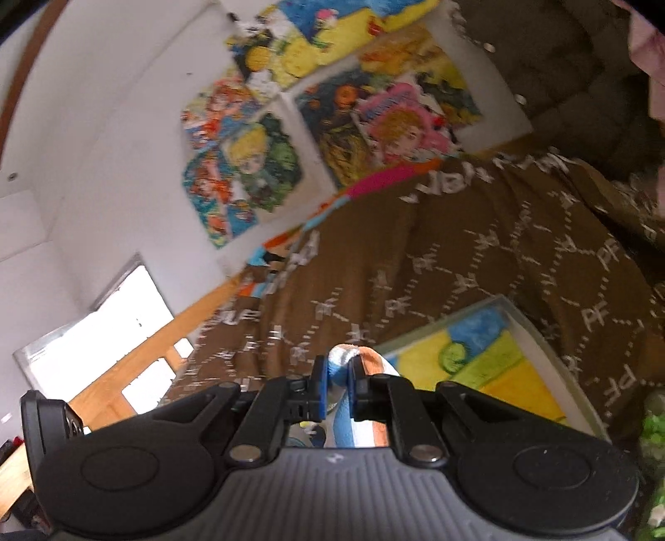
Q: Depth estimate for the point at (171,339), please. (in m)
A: The depth of the point at (171,339) is 0.651 metres.
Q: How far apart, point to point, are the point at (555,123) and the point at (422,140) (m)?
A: The straight-line distance between the point at (555,123) and the point at (422,140) is 0.445 metres.
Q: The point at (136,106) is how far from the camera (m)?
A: Relative to the camera, the point at (136,106) sits at a depth of 1.014 metres.
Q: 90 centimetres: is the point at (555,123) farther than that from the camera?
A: No.
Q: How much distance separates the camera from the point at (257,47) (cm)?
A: The estimated depth of the point at (257,47) from the camera is 80.6 centimetres.
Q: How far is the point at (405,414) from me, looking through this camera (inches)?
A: The distance between the lens and the point at (405,414) is 2.7 inches.
